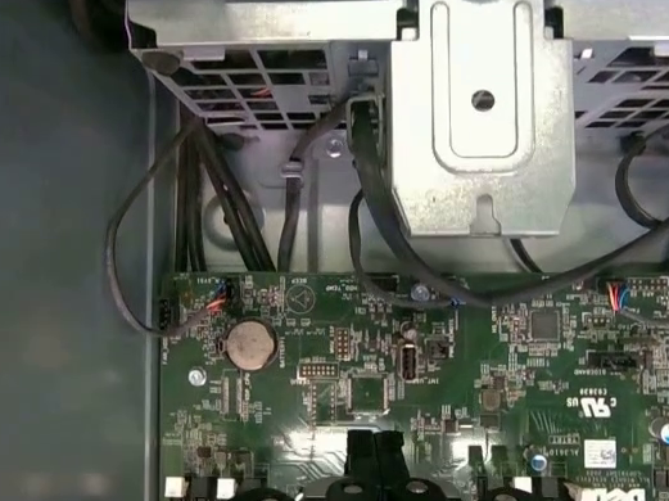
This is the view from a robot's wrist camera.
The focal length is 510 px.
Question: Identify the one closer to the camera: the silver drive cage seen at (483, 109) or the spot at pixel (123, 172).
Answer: silver drive cage seen at (483, 109)

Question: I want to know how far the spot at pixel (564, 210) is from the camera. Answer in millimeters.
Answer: 131

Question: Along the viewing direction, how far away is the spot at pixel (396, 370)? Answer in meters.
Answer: 0.212

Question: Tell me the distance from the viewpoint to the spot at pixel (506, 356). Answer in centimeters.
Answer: 21.0

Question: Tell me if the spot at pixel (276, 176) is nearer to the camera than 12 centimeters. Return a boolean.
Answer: false

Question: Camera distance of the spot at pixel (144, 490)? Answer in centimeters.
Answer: 20.8

